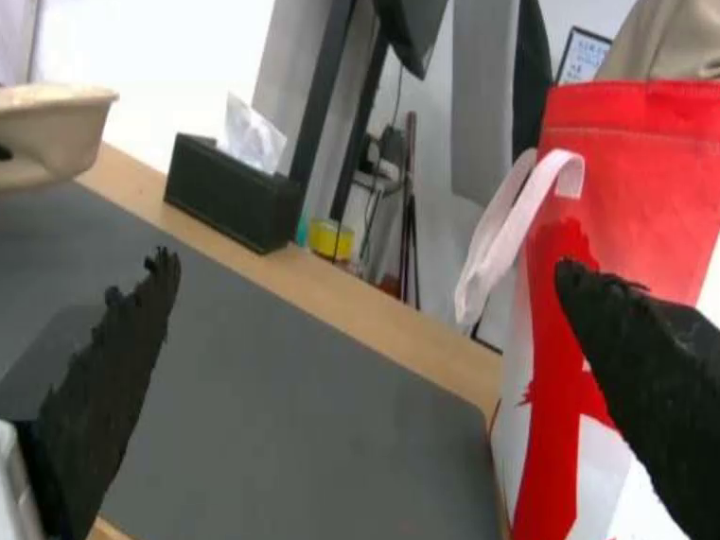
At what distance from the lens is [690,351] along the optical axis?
89 millimetres

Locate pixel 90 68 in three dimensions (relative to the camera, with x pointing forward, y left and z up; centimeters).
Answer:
(97.1, 59.8, 33.5)

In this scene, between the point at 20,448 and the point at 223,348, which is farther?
the point at 223,348

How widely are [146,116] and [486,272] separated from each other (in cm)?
86.5

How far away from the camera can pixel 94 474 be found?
0.09m

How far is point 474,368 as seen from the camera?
73.6 centimetres

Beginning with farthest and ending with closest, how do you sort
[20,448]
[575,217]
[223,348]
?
[223,348], [575,217], [20,448]

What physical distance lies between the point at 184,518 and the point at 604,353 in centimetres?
27.3

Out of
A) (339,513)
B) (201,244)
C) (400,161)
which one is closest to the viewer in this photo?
(339,513)

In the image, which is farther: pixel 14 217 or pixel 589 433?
pixel 14 217

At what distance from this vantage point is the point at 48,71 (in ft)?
3.25

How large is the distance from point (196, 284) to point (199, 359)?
0.475ft

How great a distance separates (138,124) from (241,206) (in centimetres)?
38.9

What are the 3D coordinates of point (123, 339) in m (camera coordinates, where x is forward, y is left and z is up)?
(0.098, 0.052, -0.012)

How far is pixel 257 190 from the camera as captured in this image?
2.433ft

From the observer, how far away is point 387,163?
2.60 meters

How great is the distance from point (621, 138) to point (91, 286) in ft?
1.58

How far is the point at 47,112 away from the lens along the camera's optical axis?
16.55 inches

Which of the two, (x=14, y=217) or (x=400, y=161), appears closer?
(x=14, y=217)

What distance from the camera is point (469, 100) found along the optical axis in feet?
6.32

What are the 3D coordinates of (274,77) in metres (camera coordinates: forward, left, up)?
(0.975, 0.186, 0.312)

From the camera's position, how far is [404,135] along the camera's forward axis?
281.6 centimetres

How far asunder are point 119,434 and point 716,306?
0.933 feet
